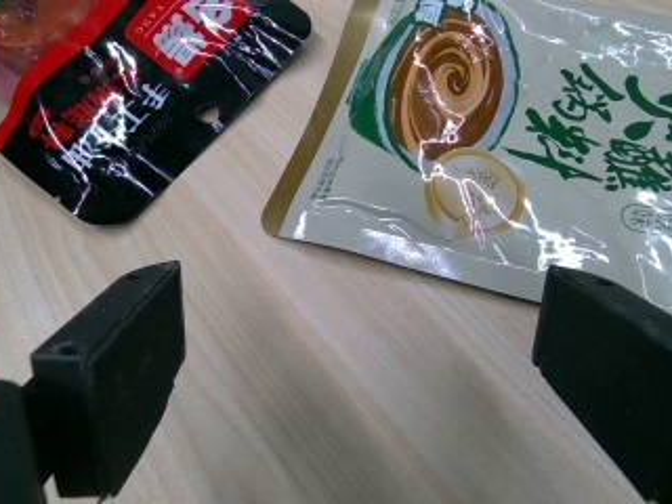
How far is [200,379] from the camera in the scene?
0.124m

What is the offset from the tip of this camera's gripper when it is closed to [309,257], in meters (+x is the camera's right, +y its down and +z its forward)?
(-0.012, -0.005, 0.028)

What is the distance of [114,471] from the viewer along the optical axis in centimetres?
6.4

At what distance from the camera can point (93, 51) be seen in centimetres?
16.3

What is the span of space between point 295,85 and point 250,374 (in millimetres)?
111

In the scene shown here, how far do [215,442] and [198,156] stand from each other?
0.097 m

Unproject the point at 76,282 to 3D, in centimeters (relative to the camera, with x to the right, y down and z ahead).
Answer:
(-8.2, 1.0, 14.0)

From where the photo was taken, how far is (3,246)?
0.148 m

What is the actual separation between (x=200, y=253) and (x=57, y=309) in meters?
0.047

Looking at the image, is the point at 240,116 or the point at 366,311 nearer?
the point at 366,311

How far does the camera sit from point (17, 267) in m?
0.144

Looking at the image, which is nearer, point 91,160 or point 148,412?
point 148,412

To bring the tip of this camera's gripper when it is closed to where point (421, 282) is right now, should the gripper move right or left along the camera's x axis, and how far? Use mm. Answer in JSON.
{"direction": "right", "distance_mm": 21}

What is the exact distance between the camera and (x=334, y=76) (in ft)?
0.561

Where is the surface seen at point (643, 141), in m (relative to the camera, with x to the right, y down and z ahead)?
(0.097, -0.035, 0.148)

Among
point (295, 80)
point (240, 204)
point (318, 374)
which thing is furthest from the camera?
point (295, 80)

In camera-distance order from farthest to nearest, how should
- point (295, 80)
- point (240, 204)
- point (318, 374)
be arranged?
point (295, 80) > point (240, 204) > point (318, 374)

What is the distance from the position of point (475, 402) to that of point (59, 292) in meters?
0.127

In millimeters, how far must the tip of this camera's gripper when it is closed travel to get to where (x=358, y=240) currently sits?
28

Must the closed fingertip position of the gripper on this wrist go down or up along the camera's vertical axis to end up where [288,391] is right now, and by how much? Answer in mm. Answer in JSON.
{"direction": "down", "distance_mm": 31}

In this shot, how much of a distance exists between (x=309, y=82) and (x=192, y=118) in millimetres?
47

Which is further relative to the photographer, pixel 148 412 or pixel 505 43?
pixel 505 43

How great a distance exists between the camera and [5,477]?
4.4 centimetres

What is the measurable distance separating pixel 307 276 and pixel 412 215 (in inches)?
1.44

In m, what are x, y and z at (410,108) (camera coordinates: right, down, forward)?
(0.024, -0.047, 0.149)

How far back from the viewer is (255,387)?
0.123 metres

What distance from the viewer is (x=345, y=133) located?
154mm
